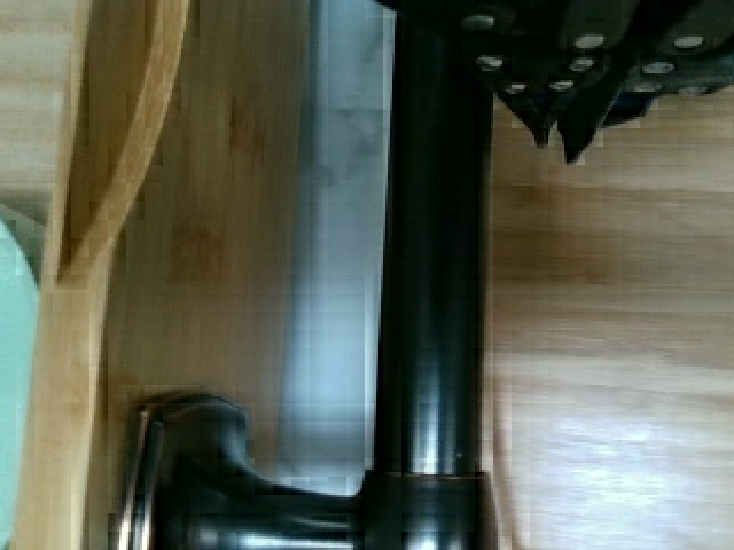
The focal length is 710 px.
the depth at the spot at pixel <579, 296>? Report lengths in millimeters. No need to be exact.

208 mm

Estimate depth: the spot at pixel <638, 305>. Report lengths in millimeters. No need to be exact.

205 mm

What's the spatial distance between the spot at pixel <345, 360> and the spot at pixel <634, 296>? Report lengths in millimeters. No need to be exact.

90 mm

